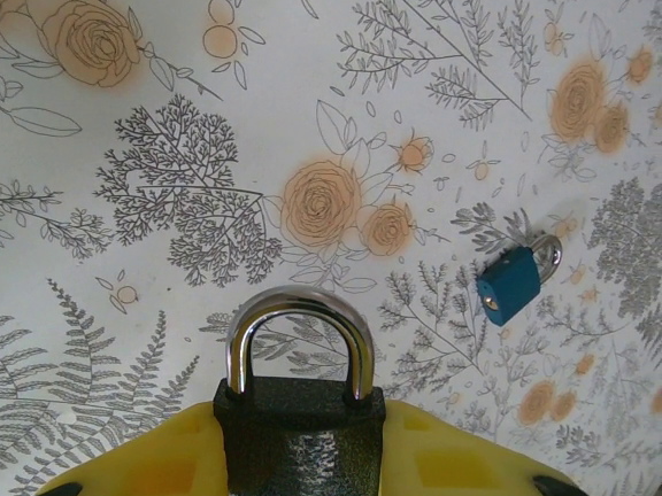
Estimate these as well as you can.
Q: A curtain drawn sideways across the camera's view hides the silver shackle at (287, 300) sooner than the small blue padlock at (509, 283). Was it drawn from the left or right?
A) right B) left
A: B
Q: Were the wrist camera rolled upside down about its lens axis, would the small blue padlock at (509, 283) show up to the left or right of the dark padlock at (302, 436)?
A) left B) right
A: A
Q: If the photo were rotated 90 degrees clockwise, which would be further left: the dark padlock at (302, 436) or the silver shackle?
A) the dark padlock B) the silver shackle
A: A
